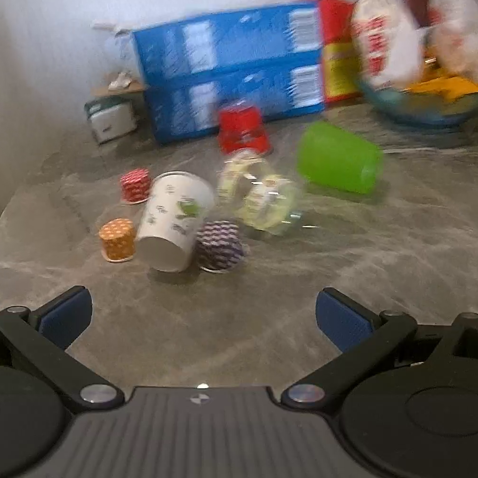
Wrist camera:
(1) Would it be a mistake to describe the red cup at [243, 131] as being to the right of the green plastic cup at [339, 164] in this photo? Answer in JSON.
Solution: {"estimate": "yes"}
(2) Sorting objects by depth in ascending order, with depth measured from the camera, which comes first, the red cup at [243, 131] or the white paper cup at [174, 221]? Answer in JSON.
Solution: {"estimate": "the white paper cup"}
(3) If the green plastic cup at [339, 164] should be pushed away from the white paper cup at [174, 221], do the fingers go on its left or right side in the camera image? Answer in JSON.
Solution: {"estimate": "left"}
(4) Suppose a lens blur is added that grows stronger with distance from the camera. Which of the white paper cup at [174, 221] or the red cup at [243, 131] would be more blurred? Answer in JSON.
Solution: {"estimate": "the red cup"}
